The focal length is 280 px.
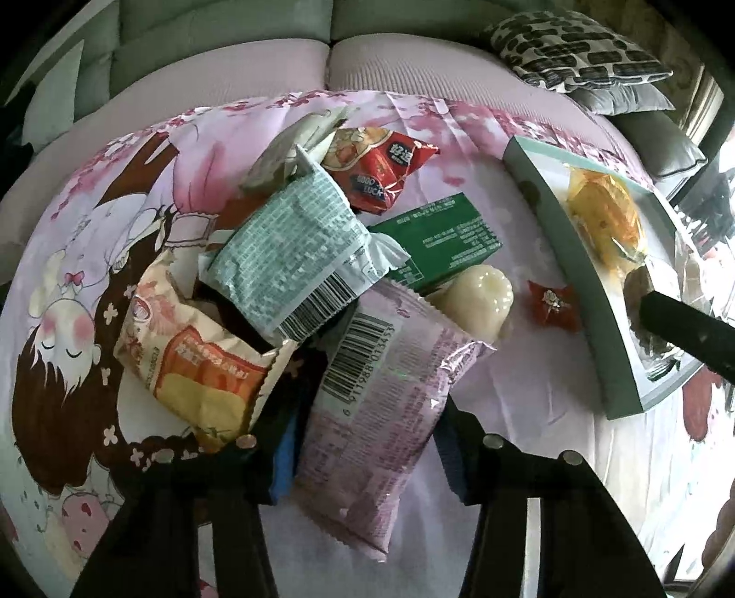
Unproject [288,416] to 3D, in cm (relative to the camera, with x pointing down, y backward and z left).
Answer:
(3.3, -8.6, 2.6)

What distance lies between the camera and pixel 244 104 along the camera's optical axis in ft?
0.75

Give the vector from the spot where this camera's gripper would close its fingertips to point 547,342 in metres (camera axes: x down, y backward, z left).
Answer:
(-0.020, -0.009, -0.105)

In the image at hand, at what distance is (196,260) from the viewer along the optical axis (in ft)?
0.48

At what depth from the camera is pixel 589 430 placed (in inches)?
4.68

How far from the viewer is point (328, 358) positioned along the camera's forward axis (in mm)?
108

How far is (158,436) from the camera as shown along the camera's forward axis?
0.345 feet

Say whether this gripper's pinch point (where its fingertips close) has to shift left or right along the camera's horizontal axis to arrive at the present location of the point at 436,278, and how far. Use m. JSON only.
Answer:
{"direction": "right", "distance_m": 0.033}

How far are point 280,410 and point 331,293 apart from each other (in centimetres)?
4.7

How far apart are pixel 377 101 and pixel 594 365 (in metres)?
0.31

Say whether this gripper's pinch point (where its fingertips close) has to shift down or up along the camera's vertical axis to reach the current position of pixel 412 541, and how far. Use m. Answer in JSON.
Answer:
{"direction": "down", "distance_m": 0.067}

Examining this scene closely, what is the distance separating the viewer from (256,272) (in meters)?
0.10

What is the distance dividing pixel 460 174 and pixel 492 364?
0.15m

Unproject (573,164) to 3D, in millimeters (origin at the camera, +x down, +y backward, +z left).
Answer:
(-158, -202, -216)

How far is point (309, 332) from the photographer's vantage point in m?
0.11

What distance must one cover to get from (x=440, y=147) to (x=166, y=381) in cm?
24.8

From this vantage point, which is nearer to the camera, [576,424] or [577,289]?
[576,424]

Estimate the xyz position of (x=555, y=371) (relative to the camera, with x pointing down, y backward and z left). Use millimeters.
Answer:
(31, -133, -108)

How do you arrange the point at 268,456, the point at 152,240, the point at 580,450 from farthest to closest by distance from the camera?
the point at 152,240 → the point at 580,450 → the point at 268,456

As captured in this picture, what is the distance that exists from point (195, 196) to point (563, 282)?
0.868ft

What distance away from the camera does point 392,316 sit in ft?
0.33

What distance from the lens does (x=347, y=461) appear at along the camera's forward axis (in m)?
0.08

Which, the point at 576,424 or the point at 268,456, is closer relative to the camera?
the point at 268,456

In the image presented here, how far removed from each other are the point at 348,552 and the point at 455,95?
1.545 ft

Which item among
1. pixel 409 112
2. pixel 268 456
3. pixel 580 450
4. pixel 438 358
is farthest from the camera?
pixel 409 112

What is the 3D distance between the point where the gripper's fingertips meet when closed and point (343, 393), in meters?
0.04
